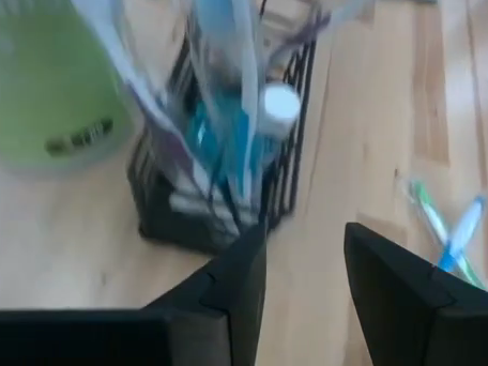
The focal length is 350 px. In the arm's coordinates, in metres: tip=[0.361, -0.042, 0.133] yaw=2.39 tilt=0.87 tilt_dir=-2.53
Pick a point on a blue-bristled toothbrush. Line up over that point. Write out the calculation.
Blue-bristled toothbrush: pixel (461, 235)
Spot straight below the gripper: (241, 304)
Gap right in the image ≈ 0.175 m
Gap up in the image ≈ 0.056 m
Image right, in the arm's axes = (cos(yaw), sin(yaw)) = (cos(2.39), sin(2.39)) = (-0.731, 0.683)
Image up, in the arm's axes = (-sin(yaw), cos(yaw)) = (-0.683, -0.731)
Move = gap right × image right + gap up × image up = 0.175 × (-0.731, 0.683) + 0.056 × (-0.683, -0.731) = (-0.166, 0.079) m
Target = tip + move = (0.361, -0.042) + (-0.166, 0.079) = (0.195, 0.037) m
Length of the move = √((-0.166)² + 0.079²) = 0.184 m
Lined up before the move (within 0.02 m)? 0.184 ≥ 0.02, so no
